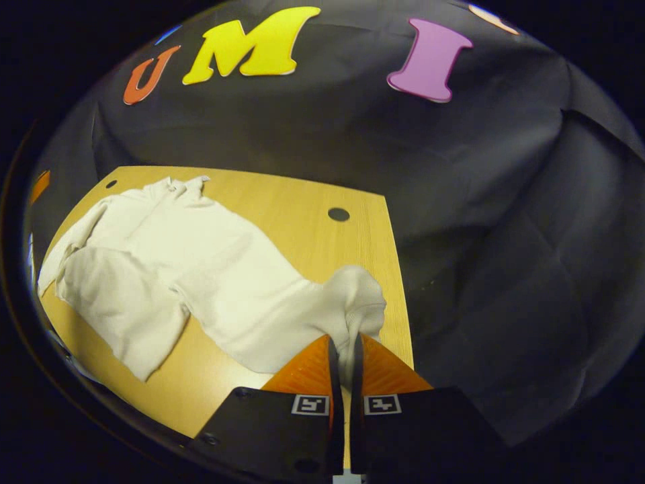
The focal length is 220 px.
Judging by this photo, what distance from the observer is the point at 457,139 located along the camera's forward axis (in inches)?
15.90

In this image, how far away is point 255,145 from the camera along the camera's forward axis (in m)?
0.532

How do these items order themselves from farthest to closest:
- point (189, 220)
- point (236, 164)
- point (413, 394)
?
point (236, 164)
point (189, 220)
point (413, 394)

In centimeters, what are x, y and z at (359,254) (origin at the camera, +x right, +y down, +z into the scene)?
(7.2, 2.8, 42.0)

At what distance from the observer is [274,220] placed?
18.48 inches

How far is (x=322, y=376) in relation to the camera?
87mm

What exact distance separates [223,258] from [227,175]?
1.214 ft

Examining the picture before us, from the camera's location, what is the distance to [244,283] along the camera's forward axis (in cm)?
33.4

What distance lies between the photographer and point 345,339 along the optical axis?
134 millimetres

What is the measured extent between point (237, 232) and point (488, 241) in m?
0.667

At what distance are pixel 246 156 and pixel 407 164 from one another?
0.453m

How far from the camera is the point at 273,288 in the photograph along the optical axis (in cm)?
33.1

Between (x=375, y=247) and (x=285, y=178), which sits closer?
(x=375, y=247)

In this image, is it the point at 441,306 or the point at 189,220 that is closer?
the point at 189,220

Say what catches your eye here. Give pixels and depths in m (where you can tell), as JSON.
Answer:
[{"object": "sleeve", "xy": [355, 296]}, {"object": "tabletop", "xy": [318, 201], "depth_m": 0.545}]

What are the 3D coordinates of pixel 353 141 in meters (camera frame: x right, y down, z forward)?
(0.072, -0.287, 0.486)

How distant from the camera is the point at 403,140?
1.493 feet

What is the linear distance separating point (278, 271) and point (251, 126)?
1.454 feet
